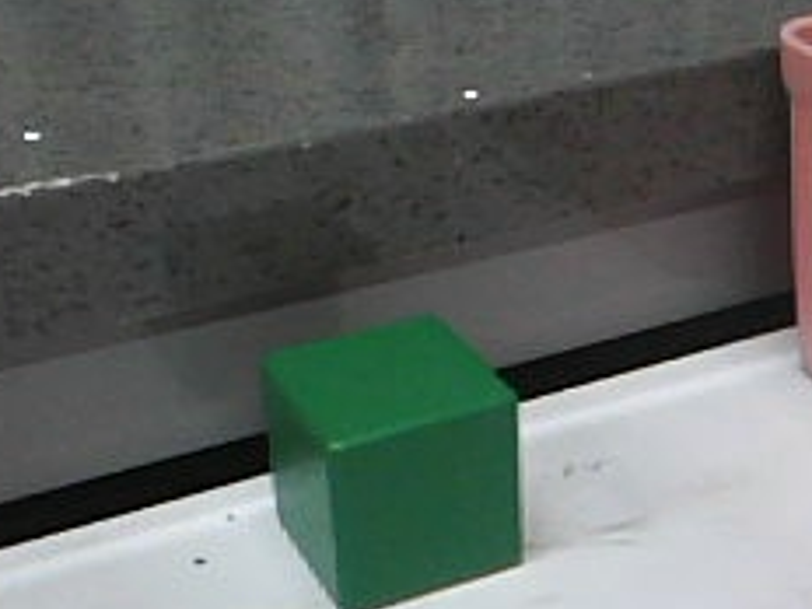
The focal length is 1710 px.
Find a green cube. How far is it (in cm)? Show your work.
Location: (386, 418)
Edge pixels: (367, 329), (428, 588)
Span in pixels = √((428 - 367)² + (588 - 329)²) = 266 px
Real span ≈ 6.6 cm
Distance = focal length × real span / span in pixels = 1710 × 6.6 / 266 = 42.4 cm
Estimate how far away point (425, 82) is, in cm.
45.2
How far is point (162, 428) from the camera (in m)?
0.449
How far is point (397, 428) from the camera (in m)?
0.392
